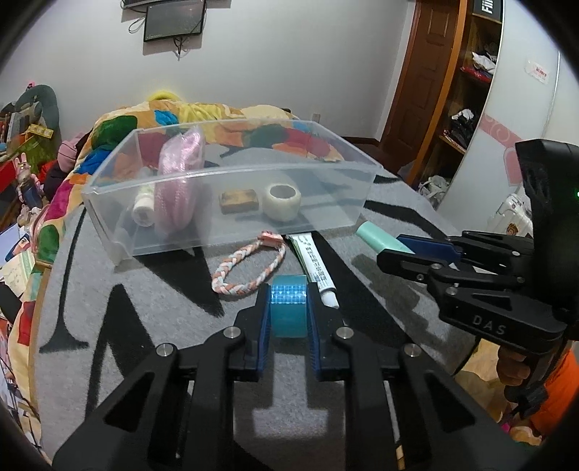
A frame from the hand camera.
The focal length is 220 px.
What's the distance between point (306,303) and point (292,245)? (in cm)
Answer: About 9 centimetres
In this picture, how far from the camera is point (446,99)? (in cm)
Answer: About 88 centimetres
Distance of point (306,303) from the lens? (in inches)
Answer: About 4 inches
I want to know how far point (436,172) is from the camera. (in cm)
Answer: About 134 centimetres
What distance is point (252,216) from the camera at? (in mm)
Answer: About 180 millimetres
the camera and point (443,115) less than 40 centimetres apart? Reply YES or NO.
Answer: NO
